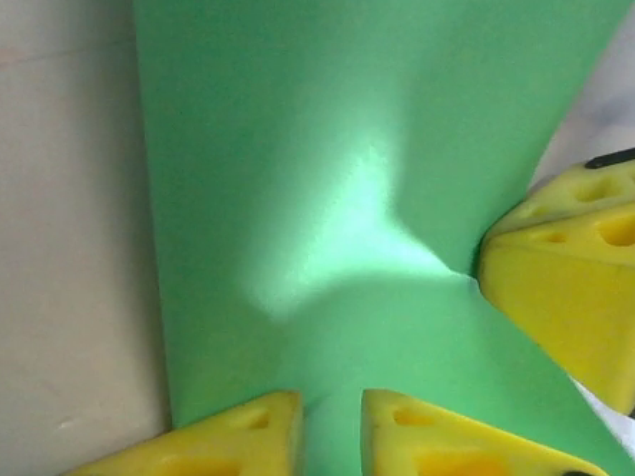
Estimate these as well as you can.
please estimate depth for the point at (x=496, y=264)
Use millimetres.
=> 124 mm
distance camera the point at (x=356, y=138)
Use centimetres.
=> 9.6 cm
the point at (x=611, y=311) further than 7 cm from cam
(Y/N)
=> Y
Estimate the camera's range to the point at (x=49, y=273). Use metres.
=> 0.066 m
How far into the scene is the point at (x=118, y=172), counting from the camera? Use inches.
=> 2.7 in
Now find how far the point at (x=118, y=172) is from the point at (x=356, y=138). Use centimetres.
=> 4.2 cm
